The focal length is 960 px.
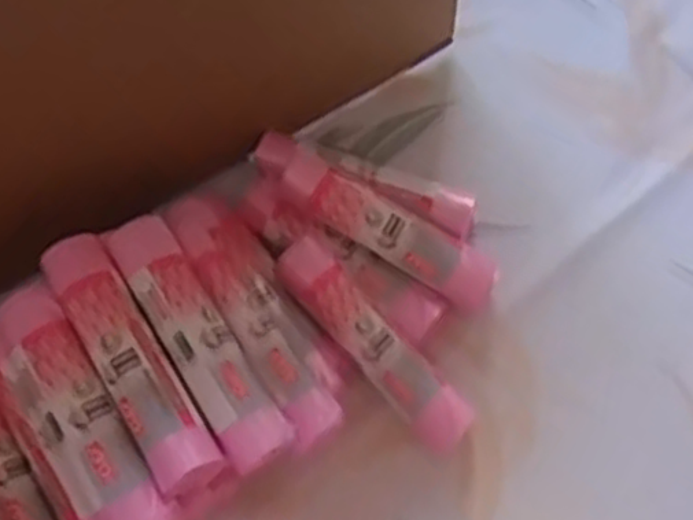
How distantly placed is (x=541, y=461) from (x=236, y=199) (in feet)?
0.691

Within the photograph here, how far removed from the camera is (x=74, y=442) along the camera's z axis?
1.301 feet

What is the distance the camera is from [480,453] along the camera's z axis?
1.579ft

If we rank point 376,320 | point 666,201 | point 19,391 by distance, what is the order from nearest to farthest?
1. point 19,391
2. point 376,320
3. point 666,201

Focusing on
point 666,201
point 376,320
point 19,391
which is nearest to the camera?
point 19,391

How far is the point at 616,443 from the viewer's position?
0.488m

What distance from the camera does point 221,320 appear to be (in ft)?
1.399

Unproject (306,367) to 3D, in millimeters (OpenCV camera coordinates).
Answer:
(-18, 49, 442)

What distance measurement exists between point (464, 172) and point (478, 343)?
97 mm

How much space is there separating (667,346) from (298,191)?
207mm

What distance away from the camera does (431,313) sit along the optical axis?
49.2 centimetres

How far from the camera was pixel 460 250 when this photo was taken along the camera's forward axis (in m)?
0.494

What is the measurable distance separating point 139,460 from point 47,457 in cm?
4.7

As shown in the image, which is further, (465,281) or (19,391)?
(465,281)

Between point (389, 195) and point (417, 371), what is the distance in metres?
0.095

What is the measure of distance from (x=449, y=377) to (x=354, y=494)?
0.075m

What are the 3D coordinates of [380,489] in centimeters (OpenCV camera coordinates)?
(1.7, 11.2, 47.5)

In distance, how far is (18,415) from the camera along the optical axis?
422 millimetres

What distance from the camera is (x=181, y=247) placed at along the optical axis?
44.4 centimetres

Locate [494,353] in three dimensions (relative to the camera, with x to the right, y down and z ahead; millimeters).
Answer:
(77, 48, 499)

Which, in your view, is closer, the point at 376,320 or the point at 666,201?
the point at 376,320

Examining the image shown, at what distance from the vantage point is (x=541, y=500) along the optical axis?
47.5 cm
